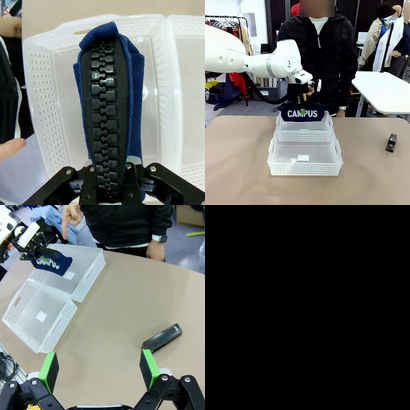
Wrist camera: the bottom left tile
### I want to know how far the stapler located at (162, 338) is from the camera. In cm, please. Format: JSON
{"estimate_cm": 36.8}

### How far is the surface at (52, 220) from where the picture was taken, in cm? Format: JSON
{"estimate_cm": 173.1}

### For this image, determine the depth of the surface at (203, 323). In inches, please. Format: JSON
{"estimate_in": 15.1}

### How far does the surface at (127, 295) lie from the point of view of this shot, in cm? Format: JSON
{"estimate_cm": 50.8}

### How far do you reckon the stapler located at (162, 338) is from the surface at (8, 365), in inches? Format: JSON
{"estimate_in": 31.5}

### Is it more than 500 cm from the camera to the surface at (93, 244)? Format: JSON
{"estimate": false}

